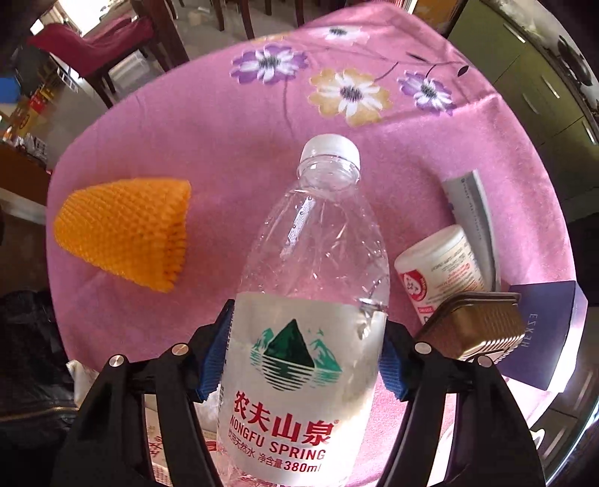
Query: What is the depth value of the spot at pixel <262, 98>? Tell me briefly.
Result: The z-distance from the camera to the spot at pixel <262, 98> is 15.1 cm.
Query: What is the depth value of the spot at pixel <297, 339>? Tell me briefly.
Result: The z-distance from the camera to the spot at pixel <297, 339> is 6.8 cm.
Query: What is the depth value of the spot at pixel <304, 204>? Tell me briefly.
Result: The z-distance from the camera to the spot at pixel <304, 204> is 10.1 cm.
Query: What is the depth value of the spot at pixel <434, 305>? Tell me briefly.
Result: The z-distance from the camera to the spot at pixel <434, 305> is 9.4 cm.
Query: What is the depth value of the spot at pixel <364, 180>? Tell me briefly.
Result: The z-distance from the camera to the spot at pixel <364, 180> is 14.0 cm.
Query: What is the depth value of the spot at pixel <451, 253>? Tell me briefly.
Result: The z-distance from the camera to the spot at pixel <451, 253> is 8.8 cm.
